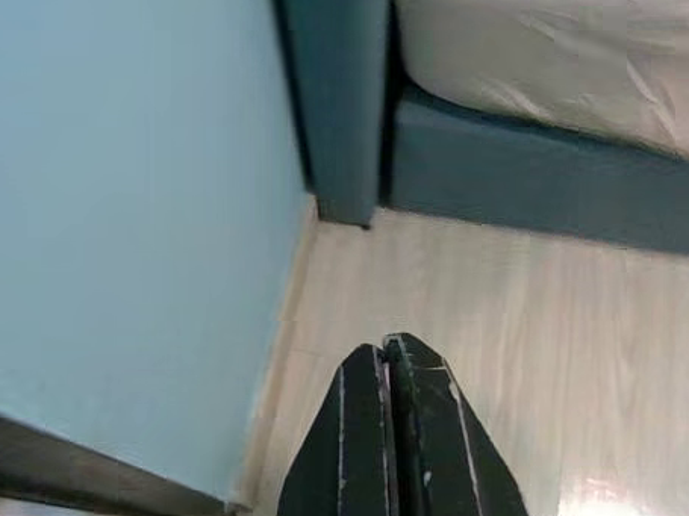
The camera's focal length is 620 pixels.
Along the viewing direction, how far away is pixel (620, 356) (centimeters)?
Roughly 78.0 cm.
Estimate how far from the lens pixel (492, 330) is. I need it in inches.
Maybe 31.7 in.
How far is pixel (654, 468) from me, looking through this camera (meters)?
I'd say 0.712 m.
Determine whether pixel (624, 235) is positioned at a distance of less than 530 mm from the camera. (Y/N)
N
